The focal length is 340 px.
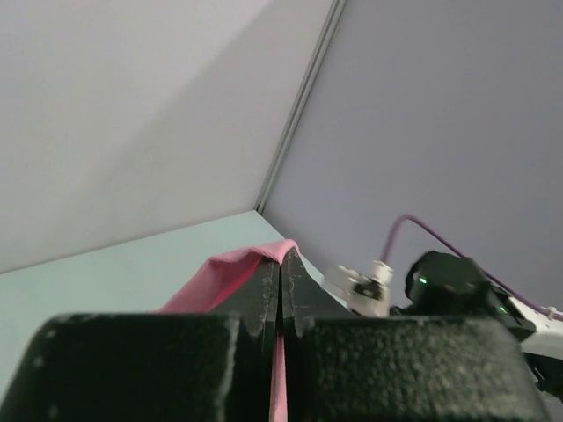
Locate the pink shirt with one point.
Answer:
(232, 269)

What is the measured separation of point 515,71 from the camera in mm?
700

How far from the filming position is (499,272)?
790 mm

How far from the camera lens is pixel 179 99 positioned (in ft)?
2.481

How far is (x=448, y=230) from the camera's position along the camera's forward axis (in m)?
0.846

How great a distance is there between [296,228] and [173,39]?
2.271 feet

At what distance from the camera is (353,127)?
0.964 metres

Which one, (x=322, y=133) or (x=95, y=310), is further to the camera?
(x=322, y=133)

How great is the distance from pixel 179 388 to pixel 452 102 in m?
0.897

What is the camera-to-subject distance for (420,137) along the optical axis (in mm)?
845

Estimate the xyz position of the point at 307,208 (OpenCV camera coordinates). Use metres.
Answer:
(0.083, -0.003, 1.128)

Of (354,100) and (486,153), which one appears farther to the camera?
(354,100)

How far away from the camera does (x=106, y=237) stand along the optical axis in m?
0.856

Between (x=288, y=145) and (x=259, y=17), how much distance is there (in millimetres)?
419

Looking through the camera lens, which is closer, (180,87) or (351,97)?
(180,87)

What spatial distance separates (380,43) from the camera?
2.845ft

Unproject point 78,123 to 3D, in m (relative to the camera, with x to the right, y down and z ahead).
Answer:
(-0.383, -0.162, 0.640)

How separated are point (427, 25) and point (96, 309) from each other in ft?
3.215
